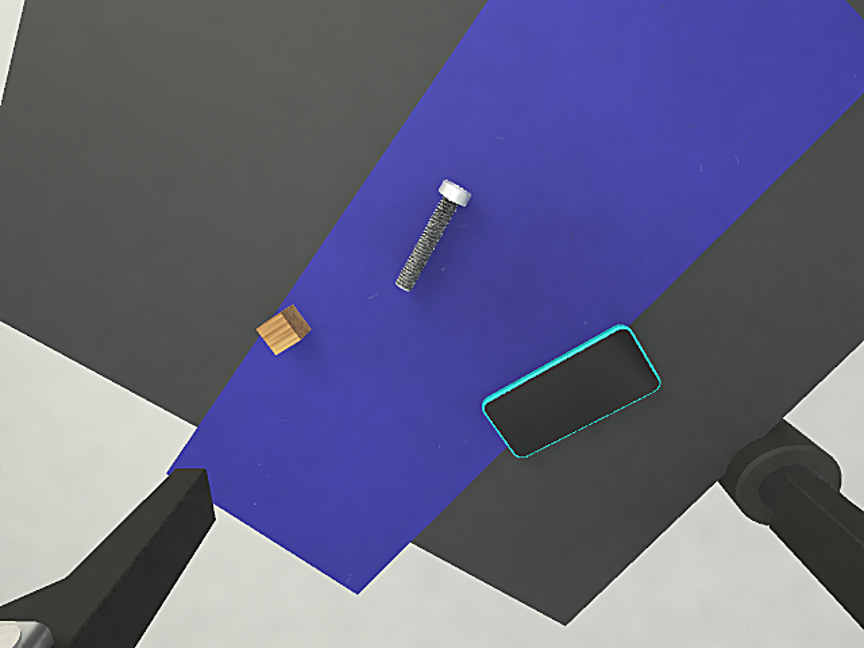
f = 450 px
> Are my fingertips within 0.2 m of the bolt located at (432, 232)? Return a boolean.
false
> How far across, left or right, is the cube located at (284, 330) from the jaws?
left by 14.1 cm
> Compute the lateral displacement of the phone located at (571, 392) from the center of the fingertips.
right by 11.2 cm
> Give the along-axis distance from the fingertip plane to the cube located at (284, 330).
29.8 cm
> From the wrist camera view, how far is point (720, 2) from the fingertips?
39.4 cm
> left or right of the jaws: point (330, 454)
left
